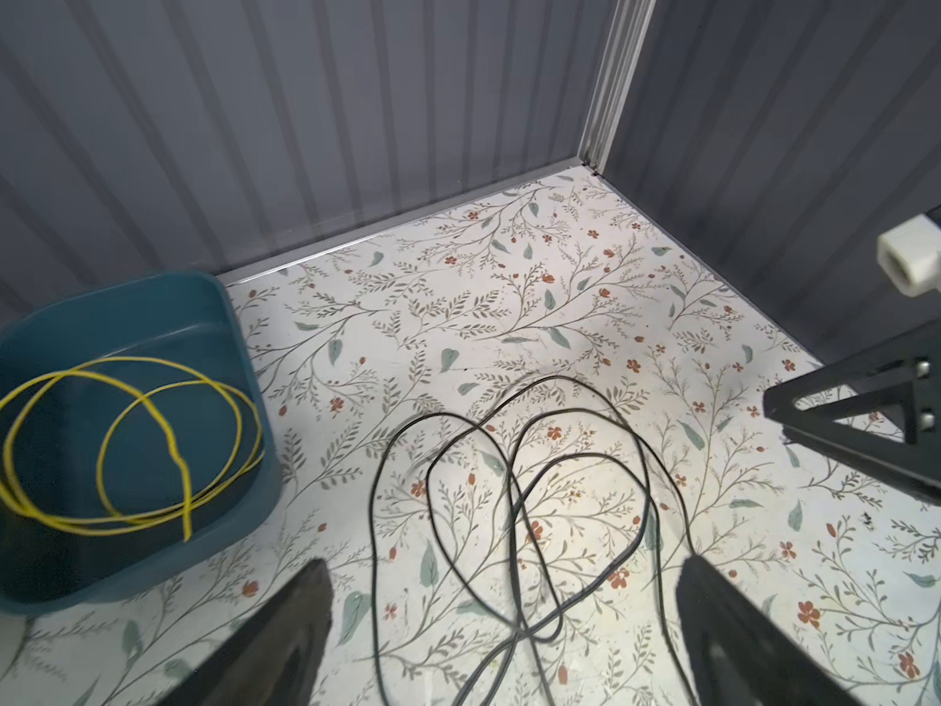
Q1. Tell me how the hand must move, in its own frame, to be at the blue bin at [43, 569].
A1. 302 mm to the left, 148 mm down and 116 mm forward

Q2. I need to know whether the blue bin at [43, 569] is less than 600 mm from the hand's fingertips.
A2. yep

